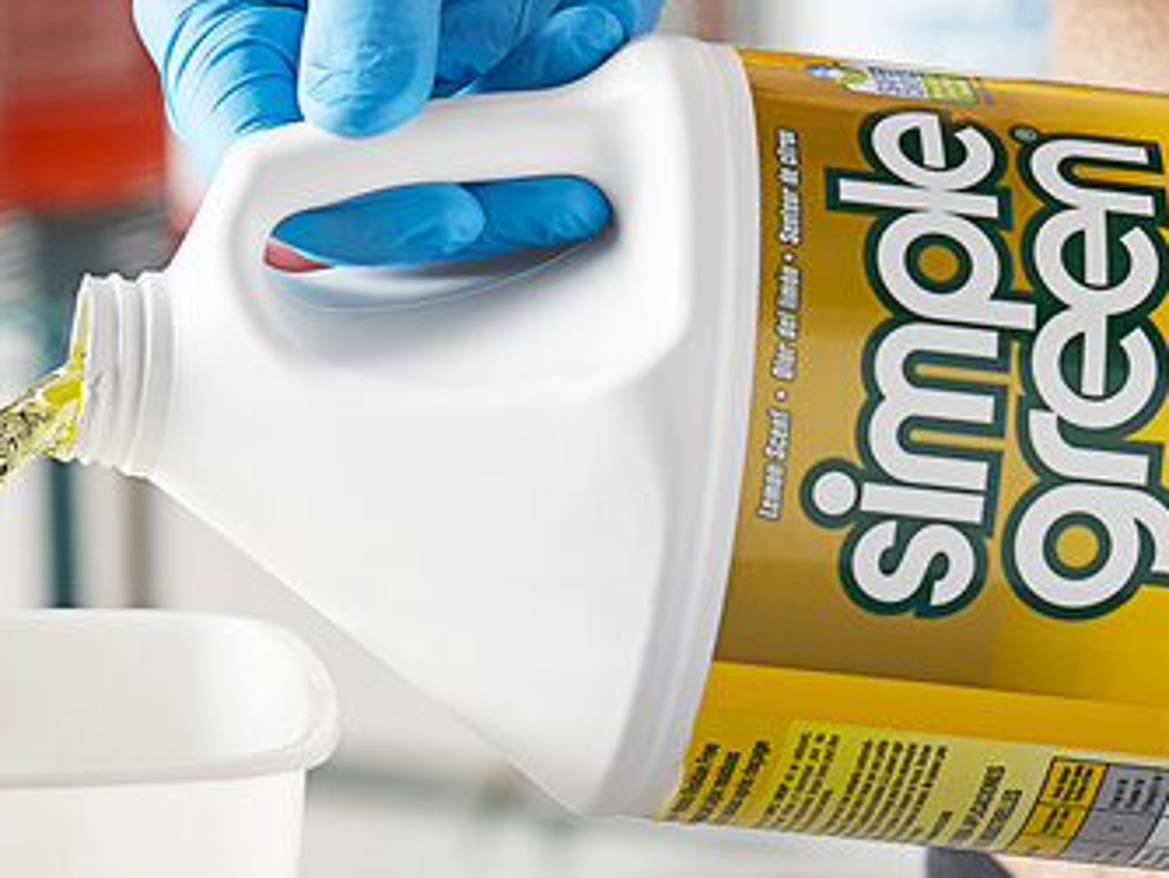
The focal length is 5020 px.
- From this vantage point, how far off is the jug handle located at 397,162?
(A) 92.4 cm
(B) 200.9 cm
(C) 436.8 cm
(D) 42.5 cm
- A
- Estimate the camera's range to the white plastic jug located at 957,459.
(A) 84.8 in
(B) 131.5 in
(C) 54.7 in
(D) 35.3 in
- D
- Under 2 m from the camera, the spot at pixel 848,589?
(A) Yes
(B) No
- A
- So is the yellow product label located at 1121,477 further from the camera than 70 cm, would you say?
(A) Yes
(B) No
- A
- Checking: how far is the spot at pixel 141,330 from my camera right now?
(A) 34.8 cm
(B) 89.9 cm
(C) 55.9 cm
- B
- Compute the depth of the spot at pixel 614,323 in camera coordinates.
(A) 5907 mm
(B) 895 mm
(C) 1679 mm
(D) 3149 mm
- B
